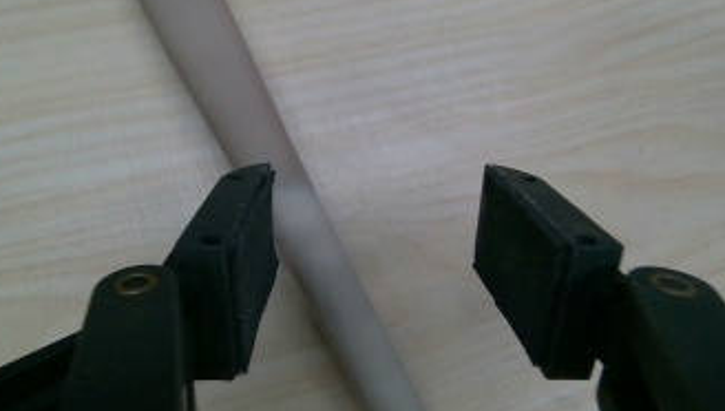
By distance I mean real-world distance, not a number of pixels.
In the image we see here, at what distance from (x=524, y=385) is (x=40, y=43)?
180mm

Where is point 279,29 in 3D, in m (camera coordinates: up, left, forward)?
(0.058, 0.027, 0.157)

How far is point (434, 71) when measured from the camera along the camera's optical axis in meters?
0.157

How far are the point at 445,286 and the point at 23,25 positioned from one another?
157 millimetres

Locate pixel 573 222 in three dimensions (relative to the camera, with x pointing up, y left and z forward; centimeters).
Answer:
(-0.3, -3.6, 8.3)

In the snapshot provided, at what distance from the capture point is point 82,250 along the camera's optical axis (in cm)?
13.3

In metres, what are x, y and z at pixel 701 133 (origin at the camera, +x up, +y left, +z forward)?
(0.023, -0.110, 0.158)

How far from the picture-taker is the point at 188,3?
139 millimetres

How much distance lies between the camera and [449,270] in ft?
0.459

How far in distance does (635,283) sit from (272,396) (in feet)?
0.305

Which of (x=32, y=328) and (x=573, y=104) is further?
(x=573, y=104)

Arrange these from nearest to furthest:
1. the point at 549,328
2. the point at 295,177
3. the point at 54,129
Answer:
the point at 549,328, the point at 295,177, the point at 54,129

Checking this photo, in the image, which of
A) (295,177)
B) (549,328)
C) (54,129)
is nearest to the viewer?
(549,328)

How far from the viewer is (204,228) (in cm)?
7.8

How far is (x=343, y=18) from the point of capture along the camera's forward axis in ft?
0.524

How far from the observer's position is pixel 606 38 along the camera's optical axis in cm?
16.5

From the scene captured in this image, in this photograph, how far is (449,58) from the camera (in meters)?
0.158

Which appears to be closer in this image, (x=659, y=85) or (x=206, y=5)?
(x=206, y=5)

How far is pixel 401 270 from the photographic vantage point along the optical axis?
13.9cm

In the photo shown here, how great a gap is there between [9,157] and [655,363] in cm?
16.6

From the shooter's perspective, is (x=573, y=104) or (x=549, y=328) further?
(x=573, y=104)

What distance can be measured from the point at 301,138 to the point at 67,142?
0.071 metres

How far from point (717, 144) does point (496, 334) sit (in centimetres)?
9.7
